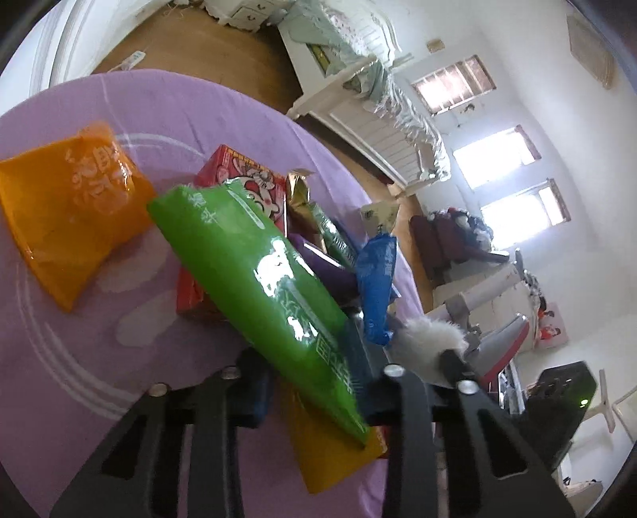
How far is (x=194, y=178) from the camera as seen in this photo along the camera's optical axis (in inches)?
4.84

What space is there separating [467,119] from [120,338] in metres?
4.516

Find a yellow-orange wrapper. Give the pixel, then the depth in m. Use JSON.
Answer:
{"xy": [335, 458], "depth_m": 0.087}

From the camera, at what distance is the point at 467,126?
9.520ft

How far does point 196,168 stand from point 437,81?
4432 millimetres

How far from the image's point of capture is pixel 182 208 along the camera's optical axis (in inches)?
2.65

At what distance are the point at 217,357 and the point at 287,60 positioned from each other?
8.832ft

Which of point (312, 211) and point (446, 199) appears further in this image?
point (446, 199)

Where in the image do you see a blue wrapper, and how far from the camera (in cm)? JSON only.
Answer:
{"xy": [376, 279], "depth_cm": 13.8}

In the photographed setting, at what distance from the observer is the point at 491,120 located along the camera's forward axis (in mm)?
2627

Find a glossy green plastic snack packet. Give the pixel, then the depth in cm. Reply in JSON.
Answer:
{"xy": [259, 287], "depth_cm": 8.0}

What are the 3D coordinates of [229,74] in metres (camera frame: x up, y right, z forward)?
(1.161, -0.511, 1.094)

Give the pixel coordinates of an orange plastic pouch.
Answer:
[68, 211]

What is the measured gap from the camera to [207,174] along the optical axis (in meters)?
0.112

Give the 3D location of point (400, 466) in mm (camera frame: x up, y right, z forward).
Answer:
(-49, 21, 42)

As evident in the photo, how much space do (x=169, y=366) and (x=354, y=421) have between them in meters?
0.084

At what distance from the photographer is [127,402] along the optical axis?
0.067m

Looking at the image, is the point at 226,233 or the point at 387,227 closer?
the point at 226,233

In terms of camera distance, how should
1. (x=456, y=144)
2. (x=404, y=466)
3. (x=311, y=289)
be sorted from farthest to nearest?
1. (x=456, y=144)
2. (x=311, y=289)
3. (x=404, y=466)

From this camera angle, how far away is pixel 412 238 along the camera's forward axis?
266.6 centimetres

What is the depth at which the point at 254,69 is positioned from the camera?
1321 millimetres
